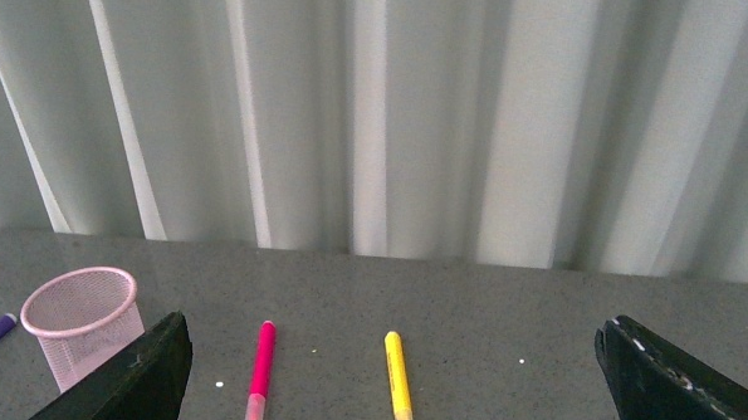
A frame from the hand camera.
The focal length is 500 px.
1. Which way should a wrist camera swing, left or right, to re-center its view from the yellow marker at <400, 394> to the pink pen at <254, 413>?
left
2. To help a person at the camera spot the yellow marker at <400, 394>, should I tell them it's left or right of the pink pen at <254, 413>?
right
